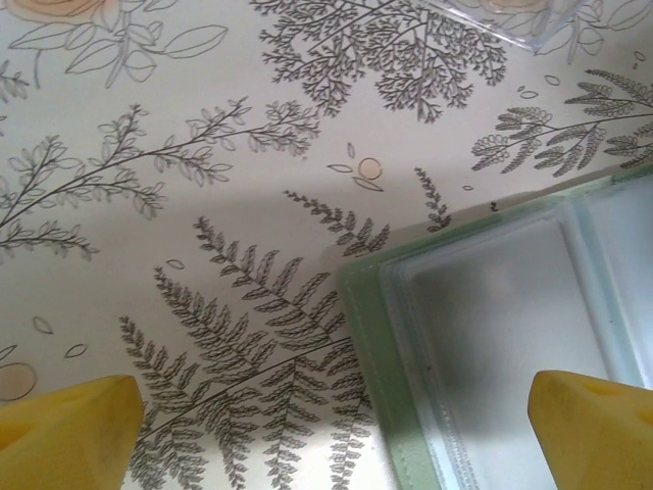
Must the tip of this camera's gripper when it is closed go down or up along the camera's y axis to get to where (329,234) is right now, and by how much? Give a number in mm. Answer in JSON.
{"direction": "up", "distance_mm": 38}

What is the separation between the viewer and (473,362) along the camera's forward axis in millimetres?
130

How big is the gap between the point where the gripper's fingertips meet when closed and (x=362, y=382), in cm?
3.6

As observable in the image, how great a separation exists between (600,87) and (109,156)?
0.17 m

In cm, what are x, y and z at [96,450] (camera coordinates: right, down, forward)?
(-4.6, 4.0, 7.7)

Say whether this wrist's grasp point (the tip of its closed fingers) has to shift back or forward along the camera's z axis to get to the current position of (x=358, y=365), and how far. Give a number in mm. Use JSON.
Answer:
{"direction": "forward", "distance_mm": 33}

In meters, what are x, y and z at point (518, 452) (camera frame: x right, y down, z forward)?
(0.063, 0.069, 0.131)

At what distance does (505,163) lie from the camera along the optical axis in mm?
134

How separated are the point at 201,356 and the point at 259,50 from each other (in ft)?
0.32

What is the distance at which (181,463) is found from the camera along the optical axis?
0.397ft

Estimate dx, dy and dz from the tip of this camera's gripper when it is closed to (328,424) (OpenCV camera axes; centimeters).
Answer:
(-0.2, 2.2, 3.2)

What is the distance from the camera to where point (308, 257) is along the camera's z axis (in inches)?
4.98

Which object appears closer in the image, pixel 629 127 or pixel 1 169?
pixel 1 169

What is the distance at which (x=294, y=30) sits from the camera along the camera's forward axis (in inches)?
5.03

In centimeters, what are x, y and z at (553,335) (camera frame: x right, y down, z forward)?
(7.5, 3.0, 13.2)

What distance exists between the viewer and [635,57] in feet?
0.46

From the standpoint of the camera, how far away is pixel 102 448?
79 mm

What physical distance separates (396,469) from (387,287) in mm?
59

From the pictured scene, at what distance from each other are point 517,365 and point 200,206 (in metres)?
0.12

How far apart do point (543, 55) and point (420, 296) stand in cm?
9.4

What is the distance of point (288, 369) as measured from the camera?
0.410 feet

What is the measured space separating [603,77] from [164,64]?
0.488ft

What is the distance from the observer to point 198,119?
124 mm
